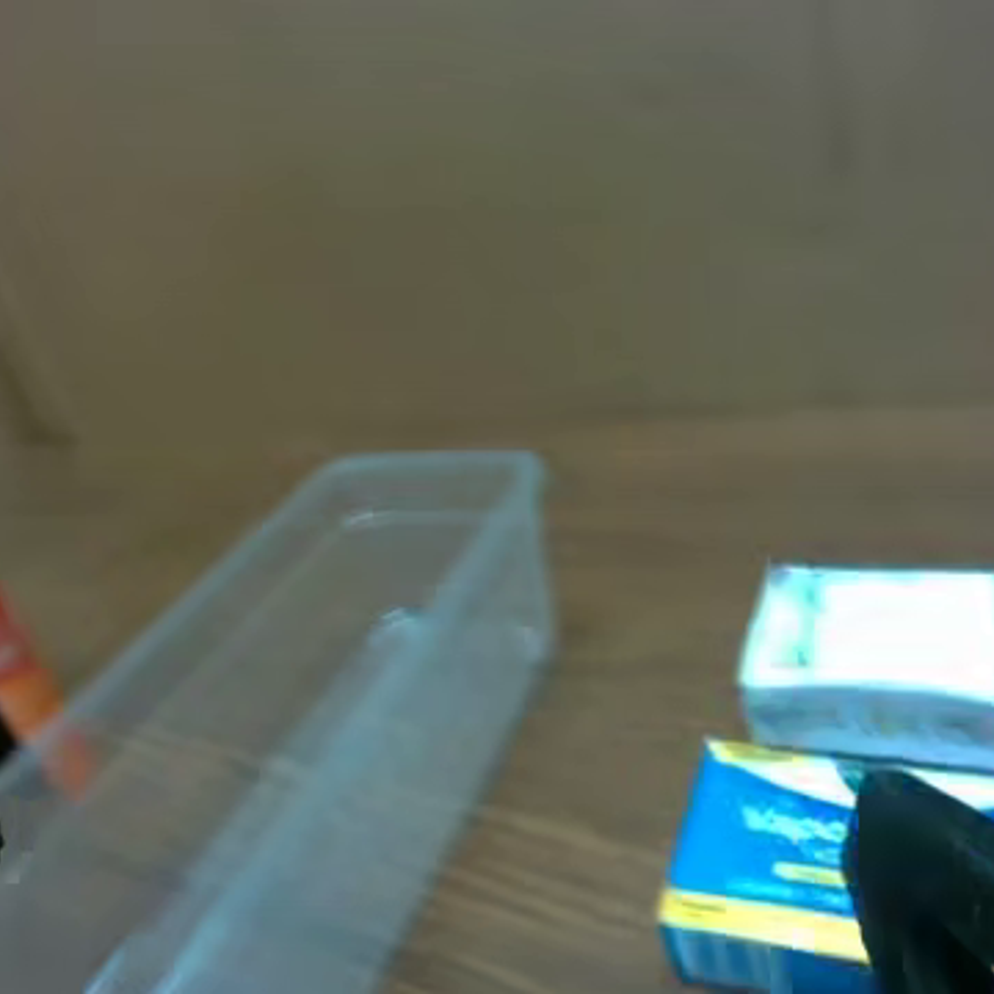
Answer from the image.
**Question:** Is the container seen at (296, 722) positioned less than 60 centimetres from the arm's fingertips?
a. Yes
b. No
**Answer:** a

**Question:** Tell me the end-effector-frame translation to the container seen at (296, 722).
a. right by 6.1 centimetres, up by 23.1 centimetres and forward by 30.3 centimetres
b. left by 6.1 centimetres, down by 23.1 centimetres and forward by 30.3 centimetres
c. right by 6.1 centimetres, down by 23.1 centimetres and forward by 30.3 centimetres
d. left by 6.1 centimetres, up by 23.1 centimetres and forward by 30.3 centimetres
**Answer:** b

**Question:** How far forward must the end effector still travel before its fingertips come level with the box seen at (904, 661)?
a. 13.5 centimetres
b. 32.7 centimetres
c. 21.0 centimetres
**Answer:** c

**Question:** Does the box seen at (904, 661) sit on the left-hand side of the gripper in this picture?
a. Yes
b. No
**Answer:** b

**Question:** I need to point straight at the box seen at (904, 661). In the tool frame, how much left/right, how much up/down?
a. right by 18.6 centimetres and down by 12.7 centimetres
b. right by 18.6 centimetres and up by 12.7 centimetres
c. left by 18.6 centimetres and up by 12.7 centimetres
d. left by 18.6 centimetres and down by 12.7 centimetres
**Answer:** a

